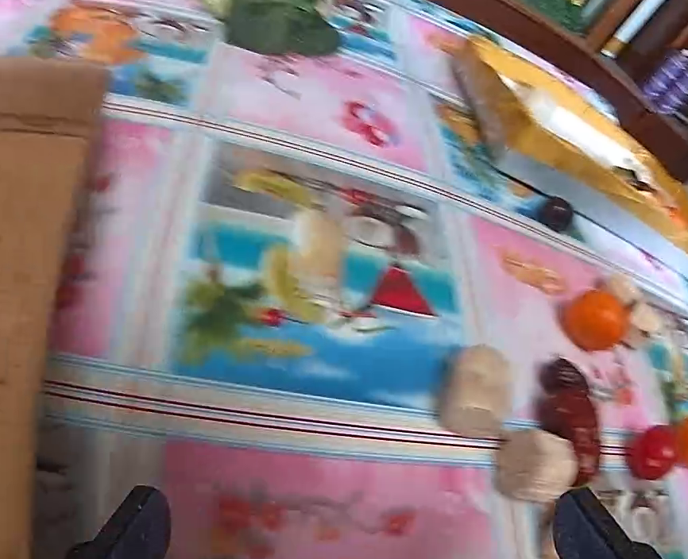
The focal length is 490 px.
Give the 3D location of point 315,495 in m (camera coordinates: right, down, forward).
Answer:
(-0.010, 0.069, 0.146)

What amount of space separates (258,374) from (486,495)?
0.326 feet

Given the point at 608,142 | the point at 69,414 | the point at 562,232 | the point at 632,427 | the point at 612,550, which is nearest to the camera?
the point at 612,550

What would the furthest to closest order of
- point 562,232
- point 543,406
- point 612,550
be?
1. point 562,232
2. point 543,406
3. point 612,550

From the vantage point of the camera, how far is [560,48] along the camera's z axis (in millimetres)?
1222

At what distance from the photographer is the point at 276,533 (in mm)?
133

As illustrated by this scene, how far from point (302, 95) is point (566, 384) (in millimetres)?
223

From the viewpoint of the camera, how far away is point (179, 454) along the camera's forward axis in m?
0.137

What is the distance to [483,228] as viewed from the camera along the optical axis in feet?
0.913

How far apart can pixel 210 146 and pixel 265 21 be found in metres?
0.134

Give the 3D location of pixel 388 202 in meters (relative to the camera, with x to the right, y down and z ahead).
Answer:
(0.023, -0.040, 0.253)

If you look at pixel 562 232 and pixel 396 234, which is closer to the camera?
pixel 396 234

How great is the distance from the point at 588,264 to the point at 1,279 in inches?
13.40

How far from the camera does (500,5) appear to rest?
1.124m

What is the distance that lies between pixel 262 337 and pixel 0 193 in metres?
0.126

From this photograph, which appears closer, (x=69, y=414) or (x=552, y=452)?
(x=69, y=414)

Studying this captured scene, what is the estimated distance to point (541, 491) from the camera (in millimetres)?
159

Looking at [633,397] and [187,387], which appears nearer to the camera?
[187,387]

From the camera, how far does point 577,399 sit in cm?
19.4

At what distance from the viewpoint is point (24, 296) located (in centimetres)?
14.3

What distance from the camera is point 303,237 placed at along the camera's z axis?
0.704 feet

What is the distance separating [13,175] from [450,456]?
214 millimetres

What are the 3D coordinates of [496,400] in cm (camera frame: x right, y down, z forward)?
(5.7, 4.4, 17.0)
